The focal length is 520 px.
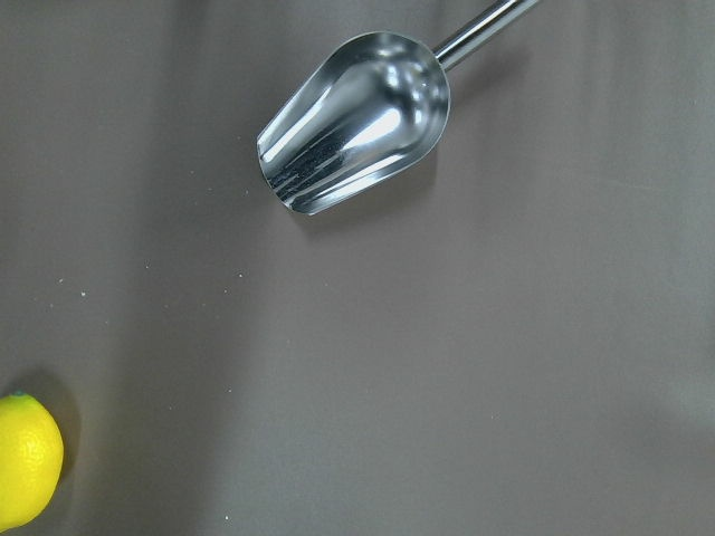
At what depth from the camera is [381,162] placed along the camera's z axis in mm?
373

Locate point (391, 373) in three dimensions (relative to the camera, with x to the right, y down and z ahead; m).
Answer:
(0.025, 0.082, 0.392)

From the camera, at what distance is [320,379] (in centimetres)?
39.1

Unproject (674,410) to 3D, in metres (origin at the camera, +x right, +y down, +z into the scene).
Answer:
(0.244, 0.112, 0.399)

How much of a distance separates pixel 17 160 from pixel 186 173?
127mm

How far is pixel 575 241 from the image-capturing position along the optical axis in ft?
1.315

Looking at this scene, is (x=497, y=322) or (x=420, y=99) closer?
(x=420, y=99)

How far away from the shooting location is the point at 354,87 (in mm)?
369

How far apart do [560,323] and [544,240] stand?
0.213 ft

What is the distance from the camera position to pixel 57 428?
36.7 centimetres

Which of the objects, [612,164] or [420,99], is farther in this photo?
[612,164]

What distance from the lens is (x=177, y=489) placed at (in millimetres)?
384

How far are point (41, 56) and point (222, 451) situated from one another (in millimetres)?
330

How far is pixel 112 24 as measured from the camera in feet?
1.296

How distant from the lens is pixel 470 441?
1.288 ft

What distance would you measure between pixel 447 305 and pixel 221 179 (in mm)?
197

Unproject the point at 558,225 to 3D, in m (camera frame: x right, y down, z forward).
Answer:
(0.154, -0.032, 0.401)

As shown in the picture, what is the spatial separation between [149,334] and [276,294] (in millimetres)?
100

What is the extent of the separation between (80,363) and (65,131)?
0.577ft

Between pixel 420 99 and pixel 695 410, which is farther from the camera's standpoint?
pixel 695 410

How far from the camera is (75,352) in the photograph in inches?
15.17
